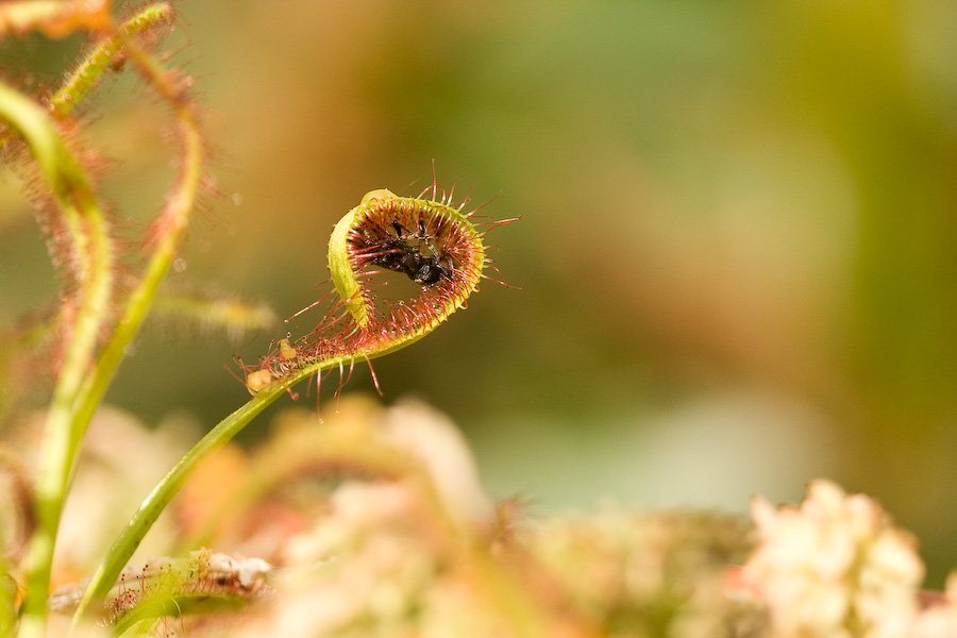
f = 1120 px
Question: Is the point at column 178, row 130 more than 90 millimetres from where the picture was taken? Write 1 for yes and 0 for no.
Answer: 0

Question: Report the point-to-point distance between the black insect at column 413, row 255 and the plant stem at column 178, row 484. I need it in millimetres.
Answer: 20 millimetres

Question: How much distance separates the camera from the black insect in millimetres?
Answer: 69 millimetres

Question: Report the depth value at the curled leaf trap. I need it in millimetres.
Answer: 66 millimetres

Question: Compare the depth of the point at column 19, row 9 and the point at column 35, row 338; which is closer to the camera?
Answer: the point at column 19, row 9

